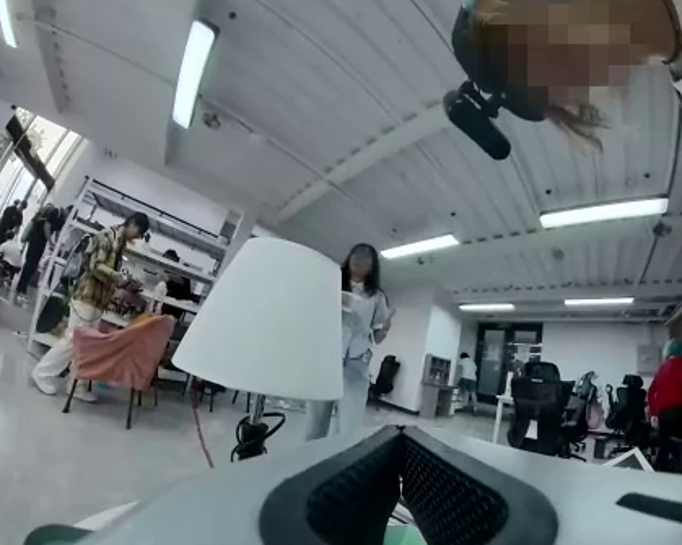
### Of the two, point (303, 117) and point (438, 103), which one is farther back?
Point (303, 117)

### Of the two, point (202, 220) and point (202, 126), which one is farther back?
Point (202, 220)

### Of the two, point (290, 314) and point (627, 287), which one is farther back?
Point (627, 287)

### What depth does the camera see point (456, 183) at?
2.54 m

